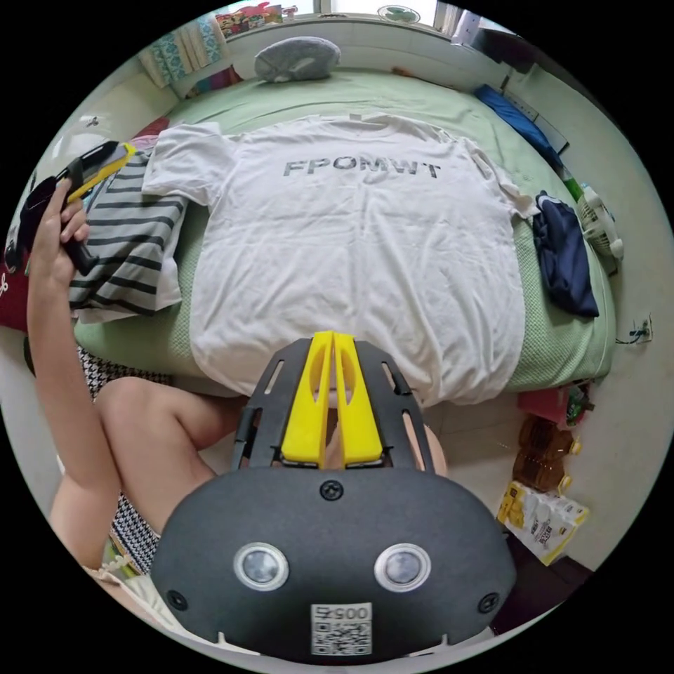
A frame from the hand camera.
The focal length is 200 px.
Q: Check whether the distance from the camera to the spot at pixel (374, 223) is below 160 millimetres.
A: no
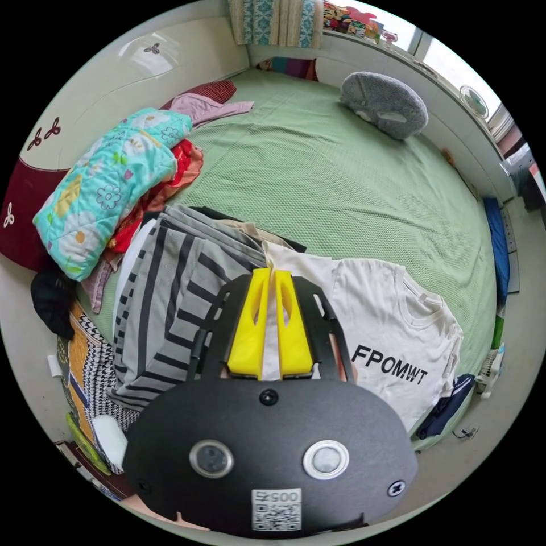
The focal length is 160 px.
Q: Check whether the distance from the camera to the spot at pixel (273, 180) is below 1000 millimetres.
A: yes
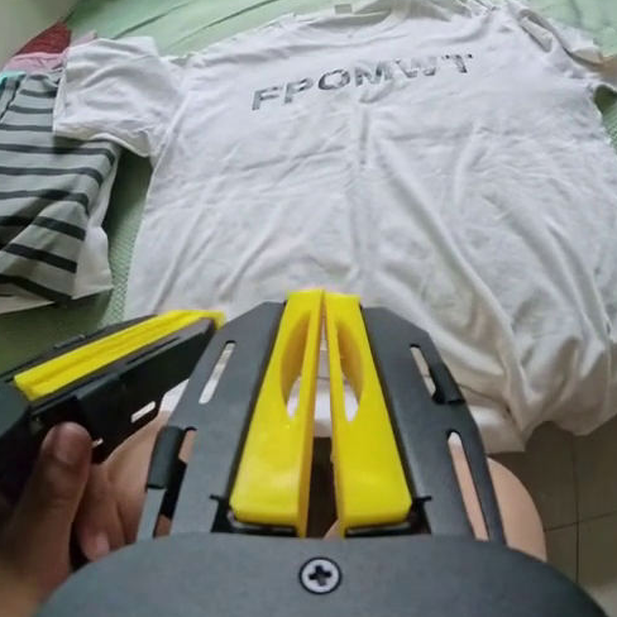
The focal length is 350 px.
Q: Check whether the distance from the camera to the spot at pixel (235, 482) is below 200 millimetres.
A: yes
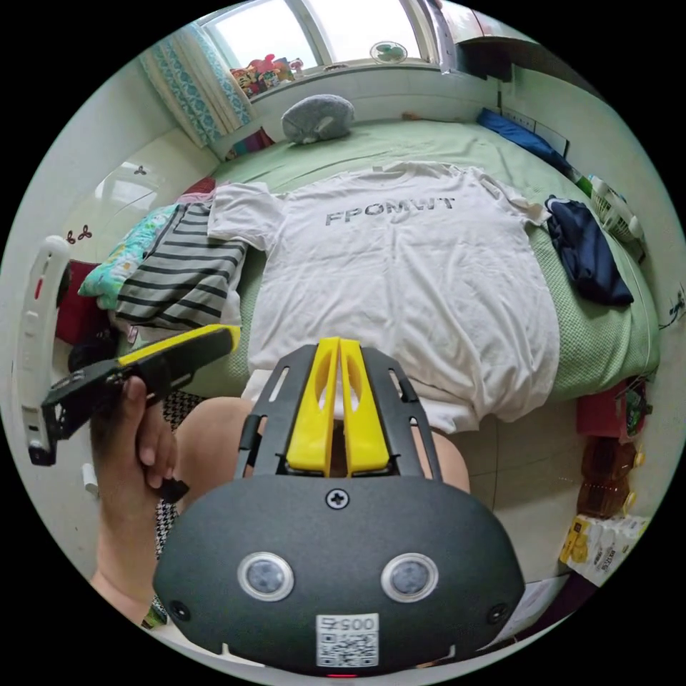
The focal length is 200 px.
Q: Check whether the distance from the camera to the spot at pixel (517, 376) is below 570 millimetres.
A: yes
